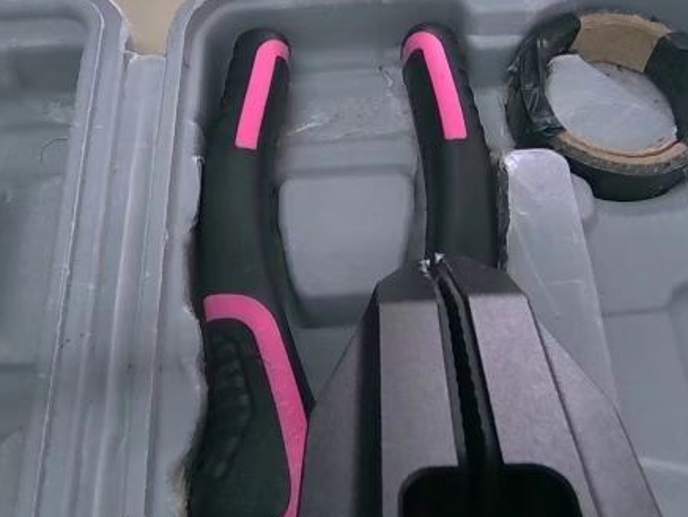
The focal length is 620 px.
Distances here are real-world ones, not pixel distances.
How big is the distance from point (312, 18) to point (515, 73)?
4.5 cm

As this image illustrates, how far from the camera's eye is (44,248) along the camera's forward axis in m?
0.126

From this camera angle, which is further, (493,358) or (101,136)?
(101,136)

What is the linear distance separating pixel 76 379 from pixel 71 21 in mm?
74

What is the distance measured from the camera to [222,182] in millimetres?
116

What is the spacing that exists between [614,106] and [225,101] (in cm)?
8.1

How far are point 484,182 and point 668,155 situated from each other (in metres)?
0.037

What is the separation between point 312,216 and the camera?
125 mm

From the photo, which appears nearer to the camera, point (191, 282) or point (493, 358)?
point (493, 358)

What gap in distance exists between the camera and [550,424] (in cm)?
6.1

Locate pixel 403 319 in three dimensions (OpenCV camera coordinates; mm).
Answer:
(7, 7, 72)

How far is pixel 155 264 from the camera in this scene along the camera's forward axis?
0.107 m

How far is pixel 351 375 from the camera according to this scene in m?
0.070

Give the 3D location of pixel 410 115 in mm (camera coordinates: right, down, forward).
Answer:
(14, -31, 133)

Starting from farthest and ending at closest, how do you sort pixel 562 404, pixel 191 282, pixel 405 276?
pixel 191 282 → pixel 405 276 → pixel 562 404

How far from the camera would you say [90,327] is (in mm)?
104

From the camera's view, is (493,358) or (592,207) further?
(592,207)

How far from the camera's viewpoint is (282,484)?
0.097m

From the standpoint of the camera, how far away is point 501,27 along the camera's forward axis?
12.8 cm

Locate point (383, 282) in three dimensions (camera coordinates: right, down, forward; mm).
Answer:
(5, 3, 86)

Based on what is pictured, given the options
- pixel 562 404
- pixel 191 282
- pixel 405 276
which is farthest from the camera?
pixel 191 282

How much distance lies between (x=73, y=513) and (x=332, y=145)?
3.19 inches

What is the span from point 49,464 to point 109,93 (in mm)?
67
